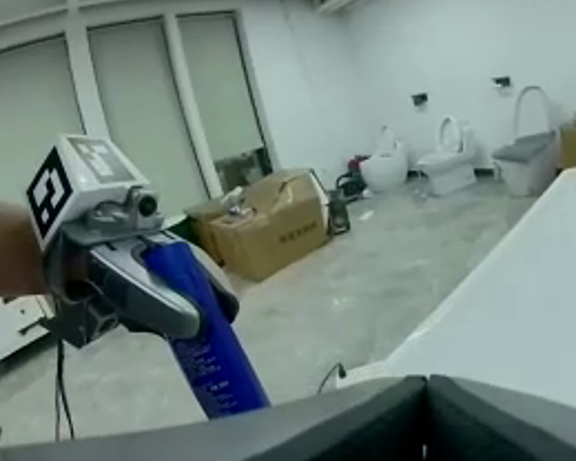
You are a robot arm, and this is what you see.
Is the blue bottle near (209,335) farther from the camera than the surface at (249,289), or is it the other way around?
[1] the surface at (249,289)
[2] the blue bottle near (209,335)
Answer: [1] the surface at (249,289)
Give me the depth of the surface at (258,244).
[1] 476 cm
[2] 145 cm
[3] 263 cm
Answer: [3] 263 cm
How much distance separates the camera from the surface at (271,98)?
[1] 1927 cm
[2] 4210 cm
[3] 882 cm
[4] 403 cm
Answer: [4] 403 cm
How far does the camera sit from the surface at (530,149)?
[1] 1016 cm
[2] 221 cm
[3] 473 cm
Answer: [2] 221 cm
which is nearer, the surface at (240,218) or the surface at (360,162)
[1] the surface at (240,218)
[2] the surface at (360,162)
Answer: [1] the surface at (240,218)
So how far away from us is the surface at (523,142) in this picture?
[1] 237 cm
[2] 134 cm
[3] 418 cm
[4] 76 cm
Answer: [1] 237 cm
